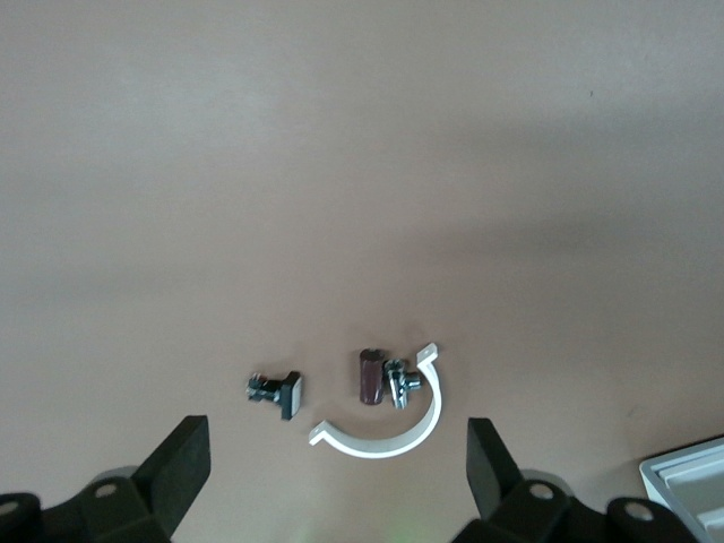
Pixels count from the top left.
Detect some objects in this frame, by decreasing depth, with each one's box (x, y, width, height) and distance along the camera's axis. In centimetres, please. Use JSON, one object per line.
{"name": "white curved plastic piece", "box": [309, 343, 132, 116], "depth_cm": 55.3}
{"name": "white plastic tray", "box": [640, 438, 84, 105], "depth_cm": 54.2}
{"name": "silver metal connector", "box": [383, 359, 39, 51], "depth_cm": 51.4}
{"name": "dark brown cylinder", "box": [360, 348, 25, 57], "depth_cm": 50.2}

